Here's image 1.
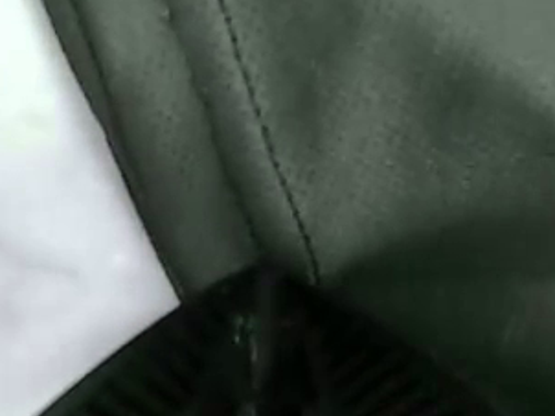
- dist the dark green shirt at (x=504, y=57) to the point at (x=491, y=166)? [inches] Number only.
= 0.6
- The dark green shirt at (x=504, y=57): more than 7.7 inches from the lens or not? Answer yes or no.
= no
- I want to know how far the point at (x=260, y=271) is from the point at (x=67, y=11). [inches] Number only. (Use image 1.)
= 1.8
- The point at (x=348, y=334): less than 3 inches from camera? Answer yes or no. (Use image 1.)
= no
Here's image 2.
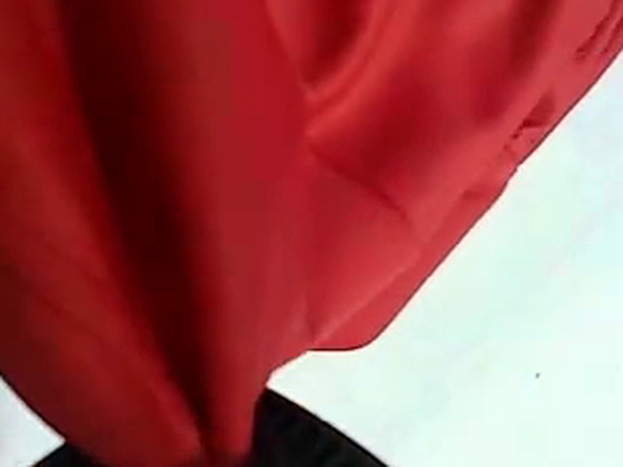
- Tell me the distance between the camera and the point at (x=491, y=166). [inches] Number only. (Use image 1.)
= 4.4
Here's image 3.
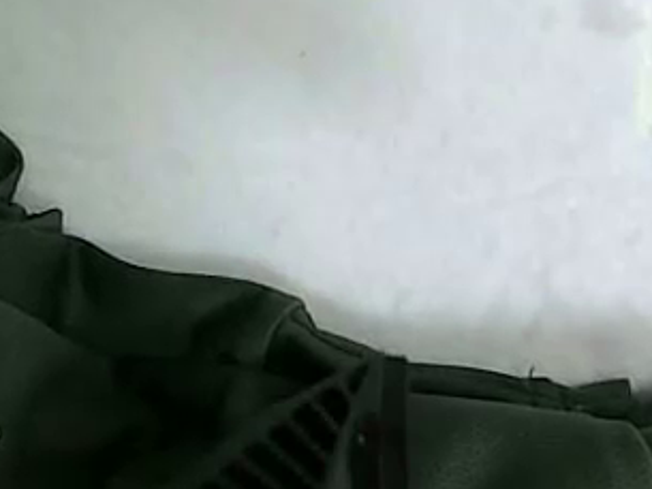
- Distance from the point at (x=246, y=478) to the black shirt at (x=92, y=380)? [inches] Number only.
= 4.1
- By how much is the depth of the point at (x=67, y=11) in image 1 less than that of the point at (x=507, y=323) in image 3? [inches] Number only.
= 3.3
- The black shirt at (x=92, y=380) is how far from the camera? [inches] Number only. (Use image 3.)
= 8.1
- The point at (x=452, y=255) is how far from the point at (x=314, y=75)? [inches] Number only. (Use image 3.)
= 1.8
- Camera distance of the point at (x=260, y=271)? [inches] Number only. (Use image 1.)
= 4.9
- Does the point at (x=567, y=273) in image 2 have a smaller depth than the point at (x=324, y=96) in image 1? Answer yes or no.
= no
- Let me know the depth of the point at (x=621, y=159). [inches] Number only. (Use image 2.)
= 8.1
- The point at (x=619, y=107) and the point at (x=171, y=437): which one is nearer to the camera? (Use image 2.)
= point at (x=171, y=437)
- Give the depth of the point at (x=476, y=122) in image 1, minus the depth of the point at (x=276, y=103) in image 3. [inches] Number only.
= -3.5
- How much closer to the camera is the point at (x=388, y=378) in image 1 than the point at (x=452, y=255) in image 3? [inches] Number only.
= 3.9
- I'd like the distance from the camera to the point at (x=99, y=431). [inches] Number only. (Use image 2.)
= 4.7
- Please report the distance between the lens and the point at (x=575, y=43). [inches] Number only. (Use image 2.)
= 7.4
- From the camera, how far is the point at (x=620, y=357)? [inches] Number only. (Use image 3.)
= 7.8
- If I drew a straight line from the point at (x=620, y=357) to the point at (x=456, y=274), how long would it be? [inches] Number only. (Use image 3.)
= 1.5
